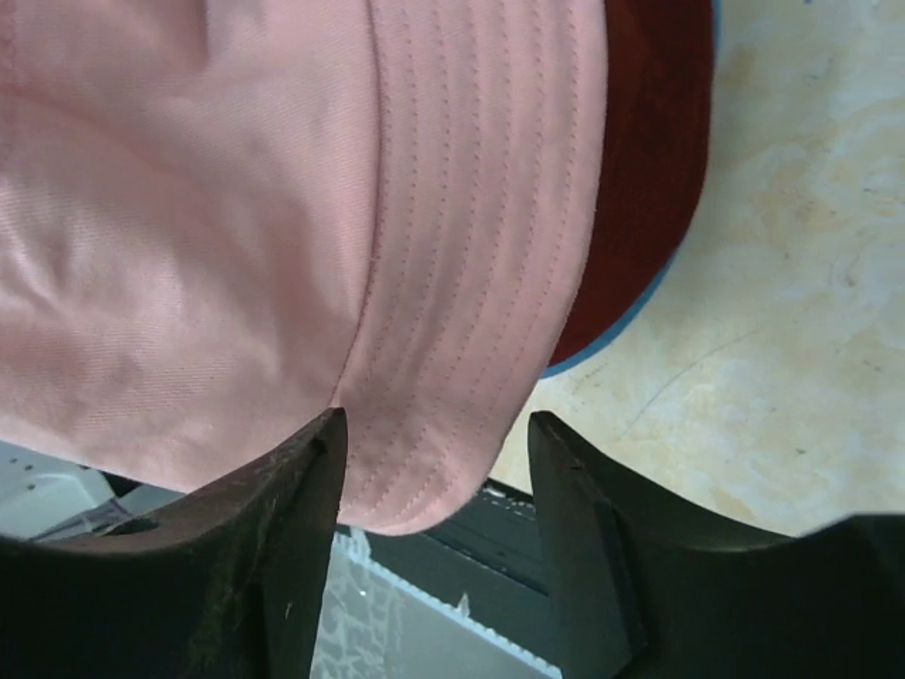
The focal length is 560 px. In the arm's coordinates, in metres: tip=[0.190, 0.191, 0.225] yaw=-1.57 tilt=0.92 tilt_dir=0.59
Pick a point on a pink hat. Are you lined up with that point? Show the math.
Pink hat: pixel (280, 211)
Spot straight below the gripper: (470, 407)
Offset right in the image ~ -0.043 m
Offset up in the image ~ 0.055 m
Image right, in the arm's axes = (cos(yaw), sin(yaw)) = (cos(-1.57), sin(-1.57)) = (0.001, -1.000)
Image up, in the arm's axes = (-sin(yaw), cos(yaw)) = (1.000, 0.001)
Move = offset right * image right + offset up * image up = -0.043 * (0.001, -1.000) + 0.055 * (1.000, 0.001) = (0.055, 0.043) m
Goal = tip + move = (0.190, 0.191) + (0.055, 0.043) = (0.245, 0.234) m
Length of the move = sqrt(0.055**2 + 0.043**2) = 0.070 m
Lined up (within 0.02 m)? 0.070 >= 0.02, so no
